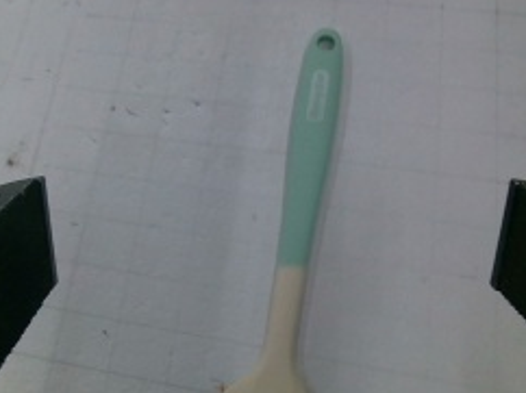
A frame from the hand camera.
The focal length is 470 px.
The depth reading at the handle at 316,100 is 21 cm.
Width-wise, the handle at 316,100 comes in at 2 cm.
